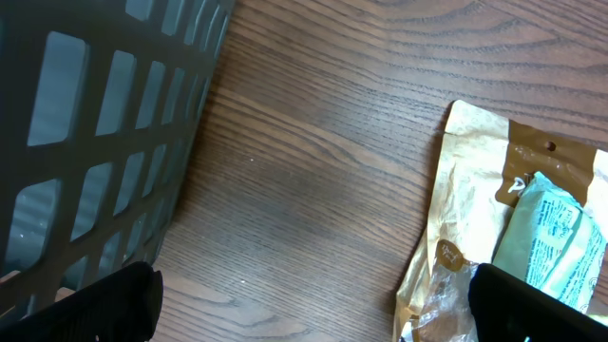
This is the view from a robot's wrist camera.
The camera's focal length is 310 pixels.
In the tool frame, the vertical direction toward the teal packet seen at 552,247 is down.
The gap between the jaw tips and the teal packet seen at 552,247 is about 186mm.
